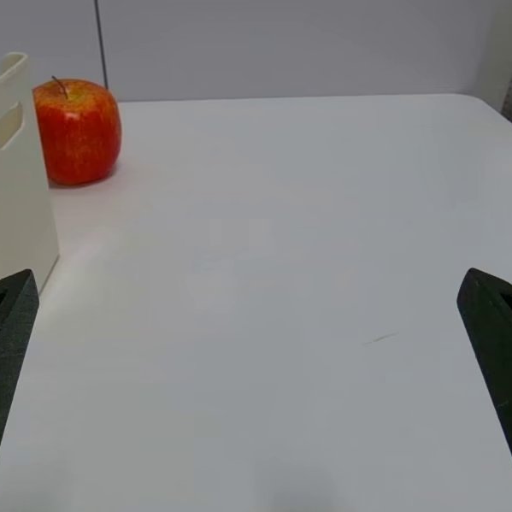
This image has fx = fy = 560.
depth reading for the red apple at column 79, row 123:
0.40m
